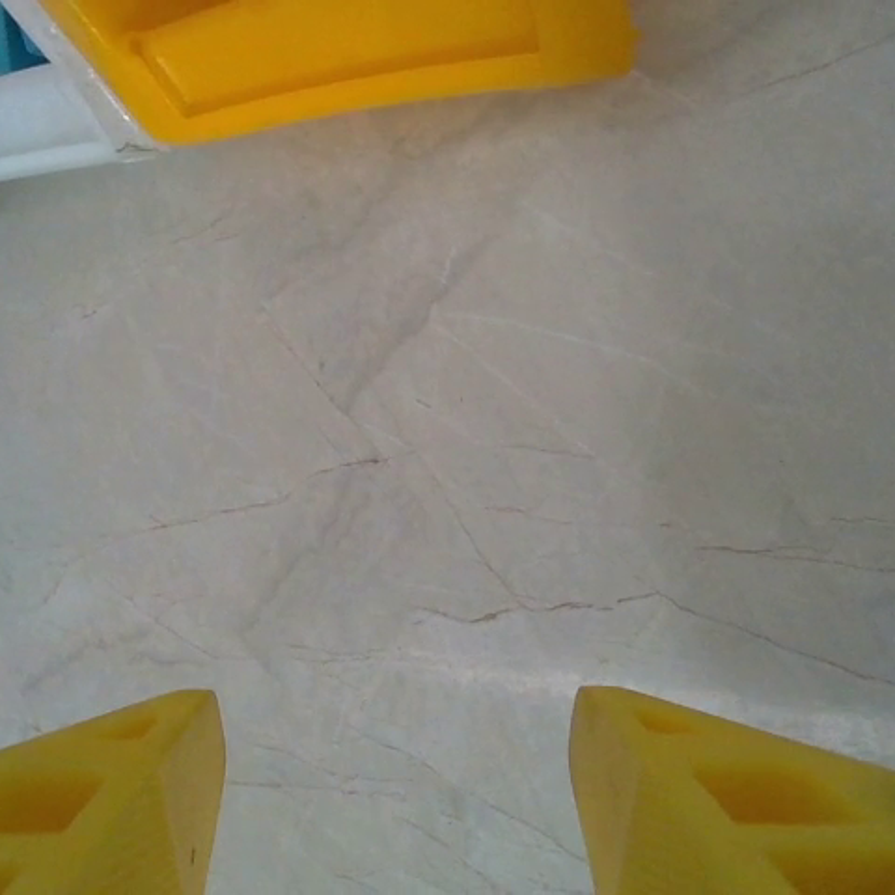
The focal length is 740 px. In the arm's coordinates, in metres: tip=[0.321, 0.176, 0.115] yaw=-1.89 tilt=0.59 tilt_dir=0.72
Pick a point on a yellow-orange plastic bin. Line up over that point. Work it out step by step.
Yellow-orange plastic bin: pixel (355, 56)
Where the gripper would land: (601, 529)
Offset right in the image ≈ -0.040 m
Offset up in the image ≈ 0.102 m
Image right, in the arm's axes = (cos(yaw), sin(yaw)) = (cos(-1.89), sin(-1.89)) = (-0.314, -0.949)
Image up, in the arm's axes = (-sin(yaw), cos(yaw)) = (0.949, -0.314)
Move = offset right * image right + offset up * image up = -0.040 * (-0.314, -0.949) + 0.102 * (0.949, -0.314) = (0.109, 0.006) m
New position = tip + move = (0.321, 0.176) + (0.109, 0.006) = (0.430, 0.182) m
Distance to move = sqrt(0.109^2 + 0.006^2) = 0.109 m
Lined up already (within 0.02 m)? 0.109 >= 0.02, so no
